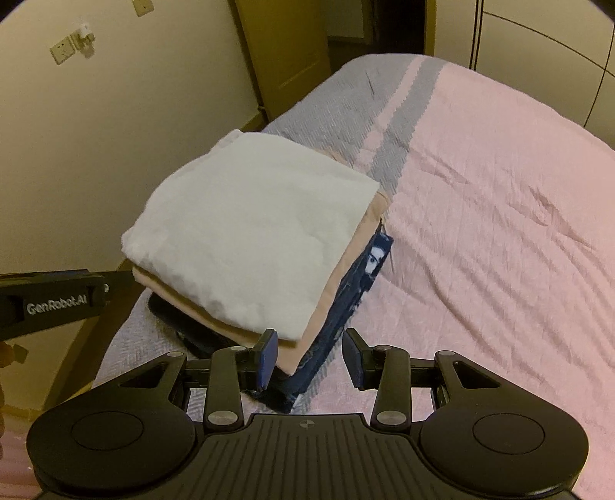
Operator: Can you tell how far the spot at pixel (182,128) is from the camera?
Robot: ~119.9 cm.
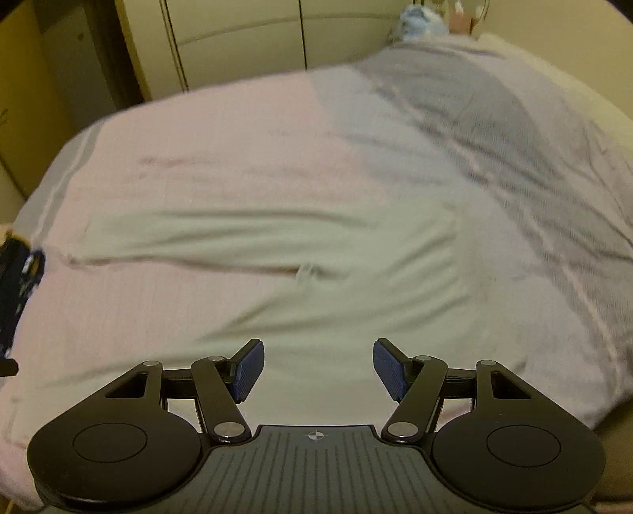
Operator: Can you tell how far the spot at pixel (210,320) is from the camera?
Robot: ~37.4 cm.
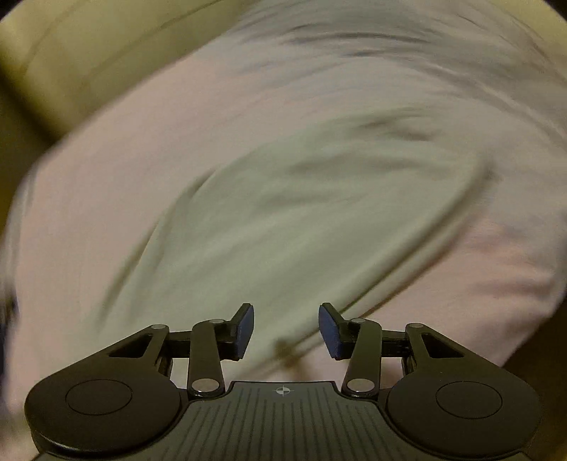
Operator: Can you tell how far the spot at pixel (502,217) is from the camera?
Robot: ~17.4 cm.
